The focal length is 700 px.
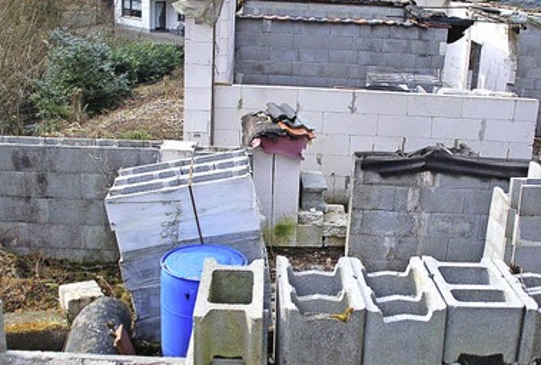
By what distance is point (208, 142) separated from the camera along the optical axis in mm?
9092

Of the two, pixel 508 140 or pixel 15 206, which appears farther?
pixel 508 140

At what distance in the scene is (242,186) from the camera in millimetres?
6342

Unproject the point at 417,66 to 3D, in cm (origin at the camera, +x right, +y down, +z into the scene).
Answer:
(266, -210, 1253)

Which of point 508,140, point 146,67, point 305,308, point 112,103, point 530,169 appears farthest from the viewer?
point 146,67

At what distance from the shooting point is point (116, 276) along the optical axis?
730cm

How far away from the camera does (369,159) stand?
6.56 m

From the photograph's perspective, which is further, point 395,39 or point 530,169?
point 395,39

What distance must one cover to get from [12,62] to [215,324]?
11.3m

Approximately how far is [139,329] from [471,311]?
11.9 feet

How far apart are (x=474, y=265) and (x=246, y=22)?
8907 millimetres

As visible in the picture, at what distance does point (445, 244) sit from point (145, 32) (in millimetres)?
31280

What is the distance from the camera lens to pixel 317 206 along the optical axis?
26.6 ft

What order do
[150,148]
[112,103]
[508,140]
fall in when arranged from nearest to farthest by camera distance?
[150,148], [508,140], [112,103]

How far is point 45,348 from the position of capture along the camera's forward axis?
5.76 meters

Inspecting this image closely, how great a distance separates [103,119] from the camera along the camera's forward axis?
55.1 ft

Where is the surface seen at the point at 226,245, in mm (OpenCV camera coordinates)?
(-400, 580, 6438)

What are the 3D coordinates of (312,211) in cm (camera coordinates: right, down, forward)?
(49, 33, 802)

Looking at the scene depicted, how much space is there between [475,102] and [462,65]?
717 cm

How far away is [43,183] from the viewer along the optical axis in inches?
282

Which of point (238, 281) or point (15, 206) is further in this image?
point (15, 206)

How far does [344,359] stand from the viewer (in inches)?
145

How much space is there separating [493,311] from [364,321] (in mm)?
693
